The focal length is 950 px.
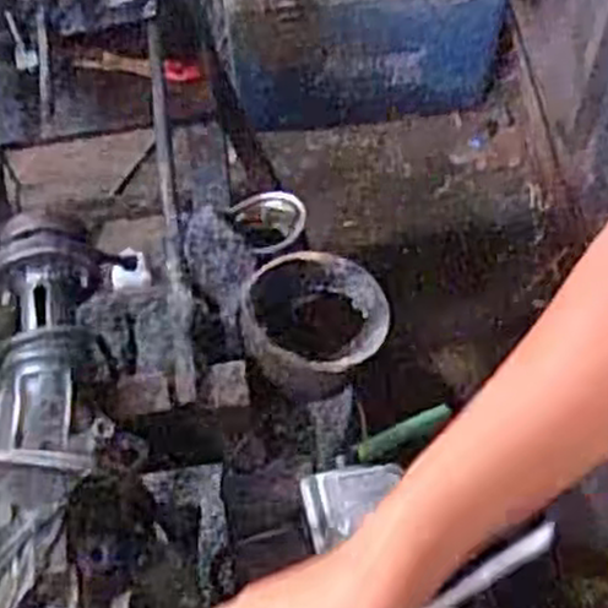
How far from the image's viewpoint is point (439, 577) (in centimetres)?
39.1

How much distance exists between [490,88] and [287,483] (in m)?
1.178

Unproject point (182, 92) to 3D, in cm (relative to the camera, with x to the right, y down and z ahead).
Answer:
(-13.4, -23.2, 103.7)

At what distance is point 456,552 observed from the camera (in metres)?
0.390

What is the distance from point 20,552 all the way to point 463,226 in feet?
4.299

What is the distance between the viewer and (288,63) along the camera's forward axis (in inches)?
66.75

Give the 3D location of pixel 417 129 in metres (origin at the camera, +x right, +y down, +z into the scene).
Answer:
(0.216, -0.333, 1.813)

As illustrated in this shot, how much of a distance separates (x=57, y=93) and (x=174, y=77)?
12.7 cm

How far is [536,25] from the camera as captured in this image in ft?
5.659

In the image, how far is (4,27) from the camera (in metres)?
0.936

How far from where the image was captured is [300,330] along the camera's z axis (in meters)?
0.829

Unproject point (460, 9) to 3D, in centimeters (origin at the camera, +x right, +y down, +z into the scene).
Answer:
(26.2, -49.5, 159.6)

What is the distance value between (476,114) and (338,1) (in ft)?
1.223

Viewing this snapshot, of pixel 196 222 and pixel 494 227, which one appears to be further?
pixel 494 227

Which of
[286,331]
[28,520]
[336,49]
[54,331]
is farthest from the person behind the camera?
[336,49]

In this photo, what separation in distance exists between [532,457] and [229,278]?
481 millimetres

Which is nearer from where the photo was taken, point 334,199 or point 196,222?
point 196,222

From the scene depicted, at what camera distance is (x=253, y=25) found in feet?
5.325

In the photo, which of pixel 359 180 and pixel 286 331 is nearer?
pixel 286 331

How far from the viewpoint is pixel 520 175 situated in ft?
5.897

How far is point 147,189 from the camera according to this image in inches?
54.57

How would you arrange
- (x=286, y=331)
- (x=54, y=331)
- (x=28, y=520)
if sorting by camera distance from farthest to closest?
(x=286, y=331) > (x=54, y=331) > (x=28, y=520)

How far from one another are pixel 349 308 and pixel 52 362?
275 mm
